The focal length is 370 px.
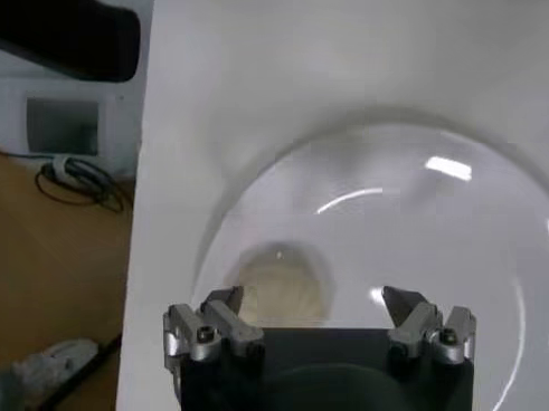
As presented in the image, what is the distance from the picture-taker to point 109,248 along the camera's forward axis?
1051 mm

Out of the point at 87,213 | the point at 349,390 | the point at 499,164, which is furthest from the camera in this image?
the point at 87,213

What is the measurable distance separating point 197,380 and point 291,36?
11.23 inches

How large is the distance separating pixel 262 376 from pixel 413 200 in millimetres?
215

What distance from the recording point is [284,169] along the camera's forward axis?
292mm

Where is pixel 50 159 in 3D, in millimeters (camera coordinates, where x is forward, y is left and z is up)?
(867, 511, 106)

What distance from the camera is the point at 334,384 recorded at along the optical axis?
12.8 cm

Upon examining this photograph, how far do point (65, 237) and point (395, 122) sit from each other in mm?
1033

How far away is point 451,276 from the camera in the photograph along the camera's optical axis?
11.80 inches

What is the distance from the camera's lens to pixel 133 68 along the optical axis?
2.797 ft

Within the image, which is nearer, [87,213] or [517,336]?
[517,336]

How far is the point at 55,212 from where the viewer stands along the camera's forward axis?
1064 mm

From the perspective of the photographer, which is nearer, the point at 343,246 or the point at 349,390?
the point at 349,390

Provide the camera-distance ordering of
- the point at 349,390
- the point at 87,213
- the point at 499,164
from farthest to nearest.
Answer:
the point at 87,213
the point at 499,164
the point at 349,390

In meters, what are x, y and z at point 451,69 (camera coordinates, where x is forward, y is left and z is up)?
(0.308, -0.154, 0.118)

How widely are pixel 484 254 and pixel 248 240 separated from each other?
0.650 ft

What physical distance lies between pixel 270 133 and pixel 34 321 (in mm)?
1073

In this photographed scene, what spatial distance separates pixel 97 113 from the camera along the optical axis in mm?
851

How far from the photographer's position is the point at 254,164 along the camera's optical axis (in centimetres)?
32.0

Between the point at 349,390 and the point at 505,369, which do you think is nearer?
the point at 349,390

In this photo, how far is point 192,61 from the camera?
1.074ft

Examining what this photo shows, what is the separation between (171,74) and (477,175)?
0.901ft

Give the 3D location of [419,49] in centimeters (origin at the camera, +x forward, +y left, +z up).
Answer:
(31.1, -12.7, 13.6)
